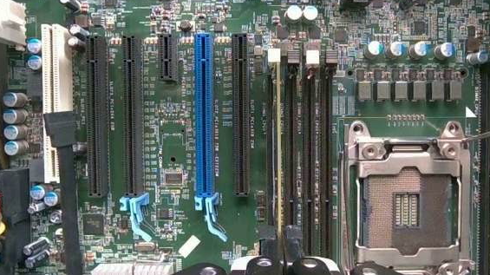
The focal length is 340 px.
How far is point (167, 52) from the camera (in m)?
0.190
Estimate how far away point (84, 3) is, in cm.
19.6
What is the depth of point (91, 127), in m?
0.193
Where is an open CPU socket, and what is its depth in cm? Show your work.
Position in the image: (407, 206)
Opposite edges: (345, 208), (471, 204)
Apparent size = √((471 - 345)² + (208 - 204)²) = 126 px
Physical size ≈ 7.5 cm
Depth = focal length · physical size / apparent size = 340 · 7.5 / 126 = 20.2 cm
